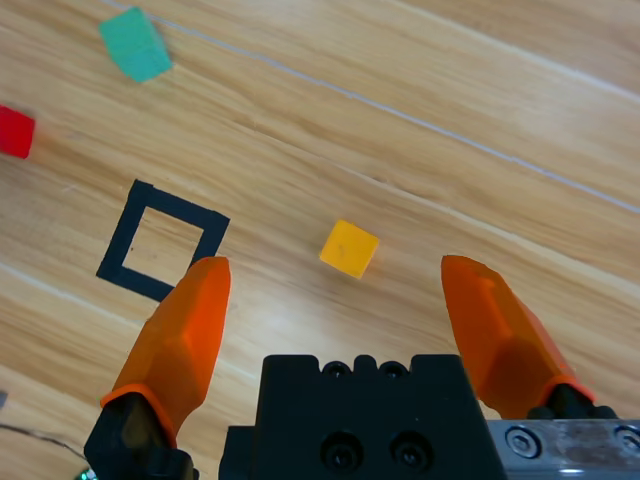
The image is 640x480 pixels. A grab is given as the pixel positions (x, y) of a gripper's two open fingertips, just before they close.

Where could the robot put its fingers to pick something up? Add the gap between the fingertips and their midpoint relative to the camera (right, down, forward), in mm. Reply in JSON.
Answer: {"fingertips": [[318, 234], [377, 264]], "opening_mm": 62, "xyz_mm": [26, 1, 365]}

